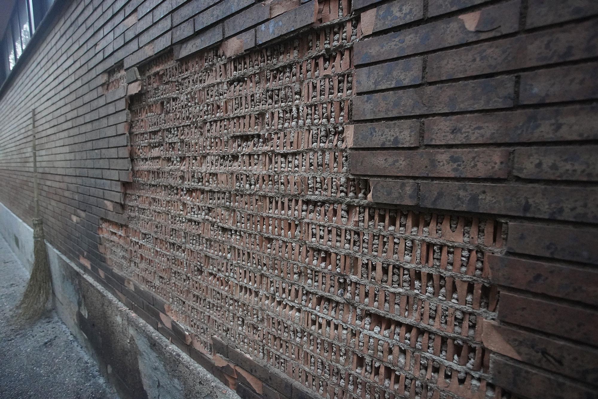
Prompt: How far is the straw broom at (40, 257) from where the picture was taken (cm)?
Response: 245.2 cm from the camera.

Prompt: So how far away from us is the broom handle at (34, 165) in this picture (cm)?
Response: 246.4 cm, roughly.

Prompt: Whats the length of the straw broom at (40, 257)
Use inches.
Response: It's 53.5 in long.

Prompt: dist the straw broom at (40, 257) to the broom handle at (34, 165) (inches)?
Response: That's roughly 23.8 in.

